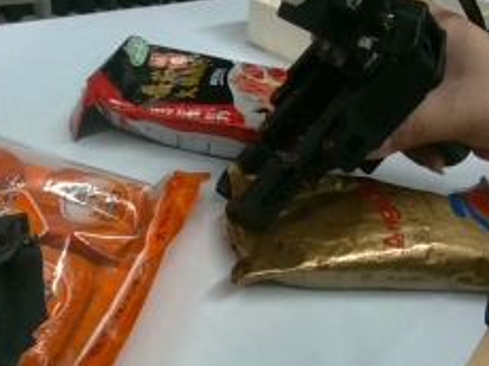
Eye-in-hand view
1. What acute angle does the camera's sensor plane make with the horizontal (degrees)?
56
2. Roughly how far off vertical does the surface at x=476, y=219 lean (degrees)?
79
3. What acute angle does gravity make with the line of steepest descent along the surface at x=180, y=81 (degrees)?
76
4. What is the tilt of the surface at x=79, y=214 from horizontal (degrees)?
3
